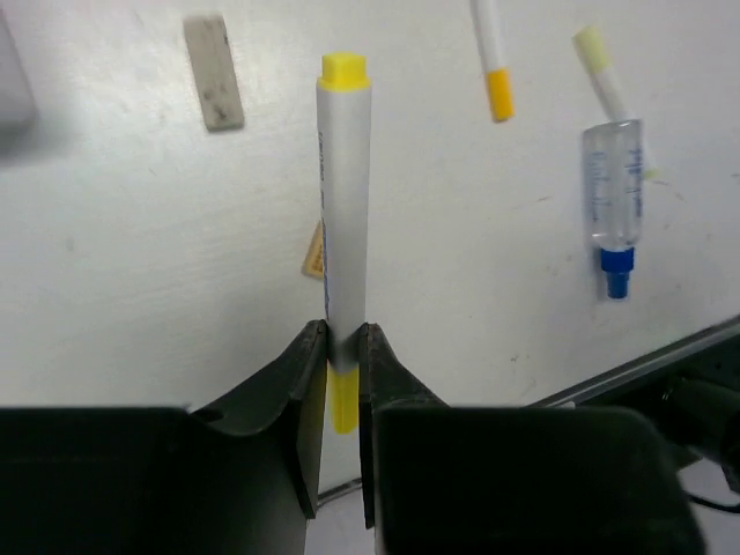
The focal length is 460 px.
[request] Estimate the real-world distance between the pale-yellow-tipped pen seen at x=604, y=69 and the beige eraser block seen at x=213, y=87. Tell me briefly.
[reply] About 27.0 centimeters apart.
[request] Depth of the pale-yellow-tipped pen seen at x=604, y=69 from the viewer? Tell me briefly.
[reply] Close to 32.2 centimeters.
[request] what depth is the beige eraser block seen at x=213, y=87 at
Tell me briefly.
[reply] It's about 23.8 centimeters away.
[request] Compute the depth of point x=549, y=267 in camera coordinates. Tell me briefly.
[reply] 33.9 centimeters from the camera.
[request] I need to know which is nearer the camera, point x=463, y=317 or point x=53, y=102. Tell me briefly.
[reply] Point x=53, y=102, by the look of it.
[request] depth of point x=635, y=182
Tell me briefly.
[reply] Roughly 31.6 centimeters.
